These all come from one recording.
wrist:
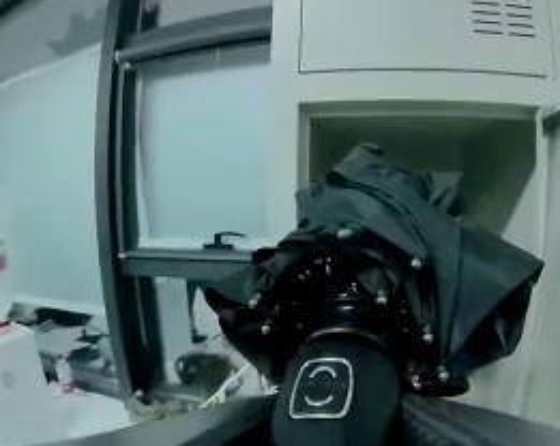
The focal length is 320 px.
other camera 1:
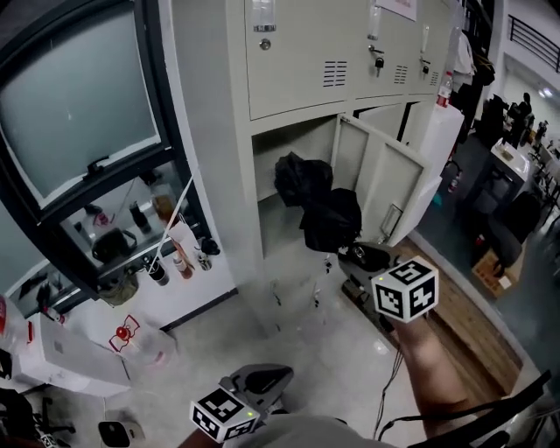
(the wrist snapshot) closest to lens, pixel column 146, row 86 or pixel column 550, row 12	Pixel column 550, row 12.
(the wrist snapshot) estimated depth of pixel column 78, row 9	1.40m.
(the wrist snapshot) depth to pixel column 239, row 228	1.18m.
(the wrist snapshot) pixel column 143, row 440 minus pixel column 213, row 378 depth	-1.30m.
